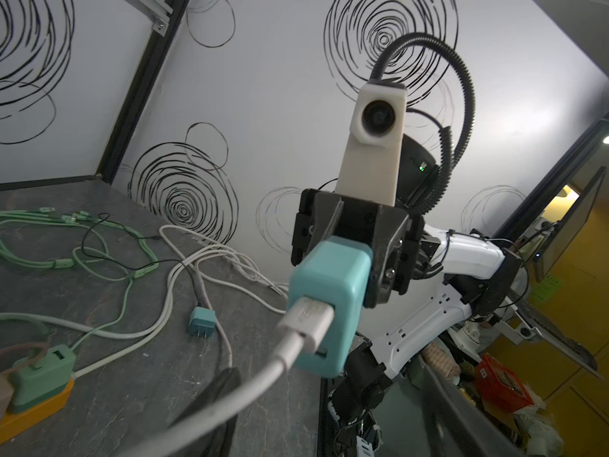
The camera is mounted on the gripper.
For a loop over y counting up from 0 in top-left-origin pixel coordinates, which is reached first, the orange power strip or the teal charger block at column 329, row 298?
The teal charger block.
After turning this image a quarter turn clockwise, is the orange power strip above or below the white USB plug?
Above.
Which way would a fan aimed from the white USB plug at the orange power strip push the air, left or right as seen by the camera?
Left.
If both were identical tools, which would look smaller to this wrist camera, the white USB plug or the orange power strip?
The orange power strip.
